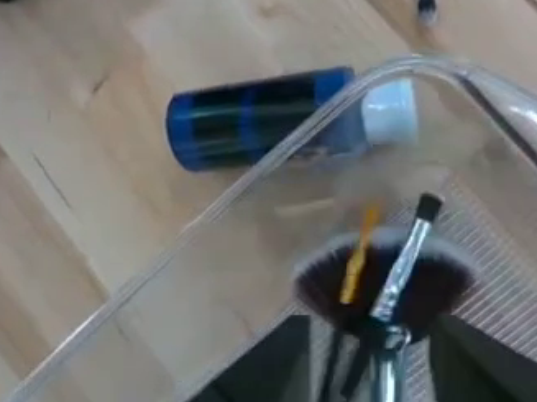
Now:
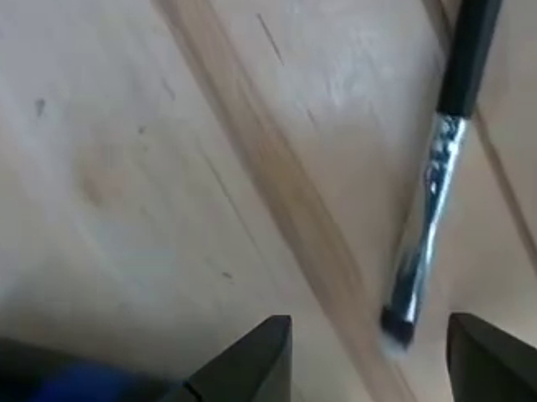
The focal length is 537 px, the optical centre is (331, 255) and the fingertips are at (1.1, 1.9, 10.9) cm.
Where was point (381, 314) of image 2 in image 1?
[417, 5]
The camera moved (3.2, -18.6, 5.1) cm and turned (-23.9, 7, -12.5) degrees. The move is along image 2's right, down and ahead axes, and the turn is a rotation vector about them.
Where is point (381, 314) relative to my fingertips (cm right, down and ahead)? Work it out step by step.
Same point in image 1: (417, 5)
Lens distortion: small
Corrected for the turn = (417, 5) rotated by (23.9, -7, 12.5) degrees = (468, -315)
Disparity in y = -315 - 314 = -629 px
Pixels from centre = -315 - 255 = -570 px
Depth = (focal length * move down - pixels from centre * move ahead) / disparity = (537 * (-18.6) - (-570) * 5.1) / (-629) = (-9988.2 - (-2907)) / (-629) = -7081.2 / (-629) = 11.3 cm
Right of the camera = (x - centre x) * depth / focal length = (381 - 331) * 11.3 / 537 = 1.1 cm
Down from the camera = (y - centre y) * depth / focal length = (314 - 255) * 11.3 / 537 = 1.2 cm
Offset = (right, down, depth) - fingertips = (1.1, 1.2, 11.3) - (1.1, 1.9, 10.9) = (0.0, -0.7, 0.4) cm
Would closing now pinch that exact spot? maybe
